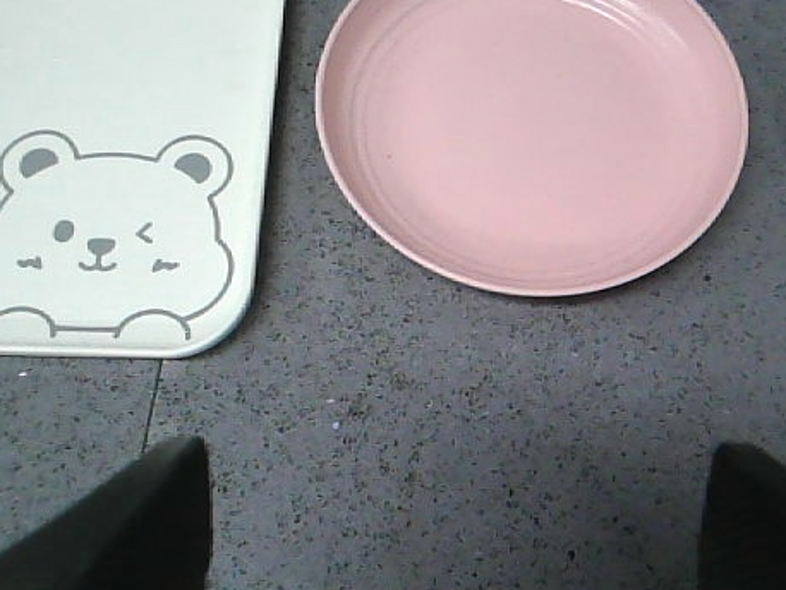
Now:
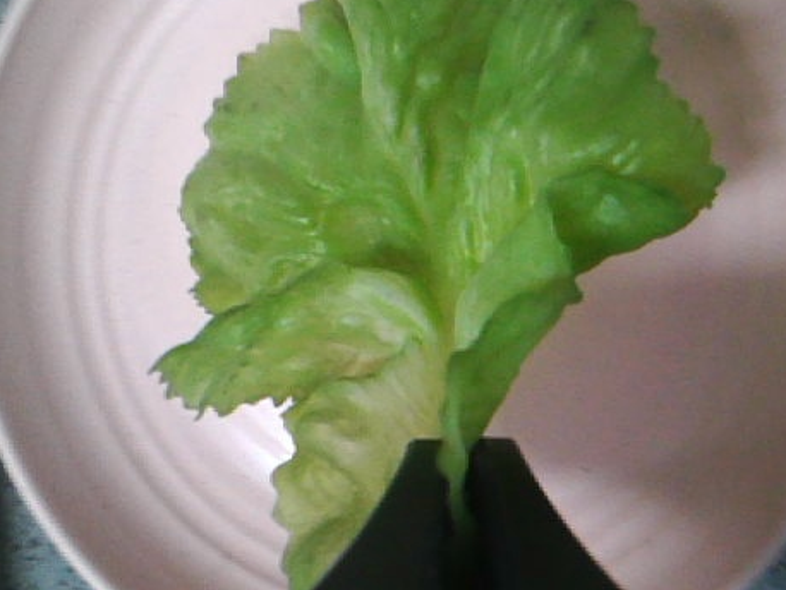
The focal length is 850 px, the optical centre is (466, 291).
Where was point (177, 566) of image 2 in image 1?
[390, 228]
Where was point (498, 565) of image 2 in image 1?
on the gripper
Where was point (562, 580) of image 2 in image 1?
on the gripper
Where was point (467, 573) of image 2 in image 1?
on the gripper
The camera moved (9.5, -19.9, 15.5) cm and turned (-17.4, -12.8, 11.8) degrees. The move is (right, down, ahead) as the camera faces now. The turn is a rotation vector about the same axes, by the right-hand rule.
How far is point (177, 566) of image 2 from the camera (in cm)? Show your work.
Same point in image 1: (390, 228)
Lens distortion: small
With the camera's turn undone = (390, 228) rotated by (17.4, 12.8, -11.8) degrees = (542, -48)
Parallax in y = -48 - 566 = -614 px
Pixels from centre = -48 - 291 = -339 px
Depth = (focal length · move down - pixels from centre · move ahead) / parallax = (850 · (-19.9) - (-339) · 15.5) / (-614) = (-16915 - (-5254.5)) / (-614) = -11660.5 / (-614) = 19.0 cm
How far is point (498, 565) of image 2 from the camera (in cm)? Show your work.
Same point in image 1: it moves with the camera, so can't triangulate
Depth by eye ≈ 8.4 cm
